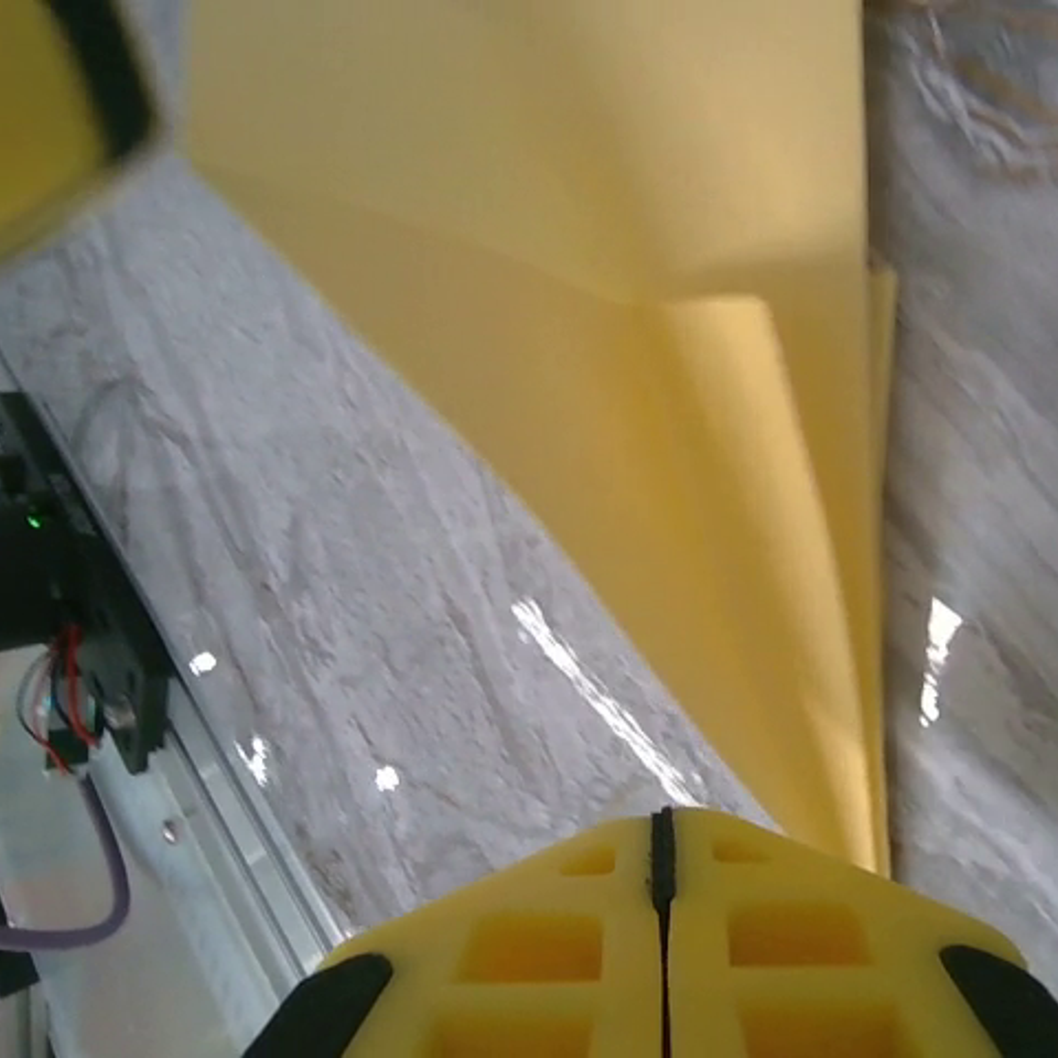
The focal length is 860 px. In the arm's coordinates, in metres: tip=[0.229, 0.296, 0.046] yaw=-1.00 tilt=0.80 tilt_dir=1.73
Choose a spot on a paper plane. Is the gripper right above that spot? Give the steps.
Paper plane: pixel (607, 221)
Where the gripper would land: (823, 763)
Offset right in the image ≈ -0.035 m
Offset up in the image ≈ 0.075 m
Image right, in the arm's axes = (cos(yaw), sin(yaw)) = (cos(-1.00), sin(-1.00)) = (0.540, -0.841)
Image up, in the arm's axes = (-sin(yaw), cos(yaw)) = (0.841, 0.540)
Move = offset right × image right + offset up × image up = -0.035 × (0.540, -0.841) + 0.075 × (0.841, 0.540) = (0.044, 0.070) m
Goal = tip + move = (0.229, 0.296) + (0.044, 0.070) = (0.273, 0.366) m
Distance to move = √(0.044² + 0.070²) = 0.083 m
Lined up (within 0.02 m)? 0.083 ≥ 0.02, so no
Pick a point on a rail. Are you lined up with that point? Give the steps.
Rail: pixel (232, 816)
Where the gripper would land: (823, 763)
Offset right in the image ≈ -0.242 m
Offset up in the image ≈ -0.092 m
Image right, in the arm's axes = (cos(yaw), sin(yaw)) = (cos(-1.00), sin(-1.00)) = (0.540, -0.841)
Image up, in the arm's axes = (-sin(yaw), cos(yaw)) = (0.841, 0.540)
Move = offset right × image right + offset up × image up = -0.242 × (0.540, -0.841) + (-0.092) × (0.841, 0.540) = (-0.208, 0.154) m
Goal = tip + move = (0.229, 0.296) + (-0.208, 0.154) = (0.021, 0.450) m
Distance to move = √((-0.208)² + 0.154²) = 0.259 m
Lined up (within 0.02 m)? 0.259 ≥ 0.02, so no
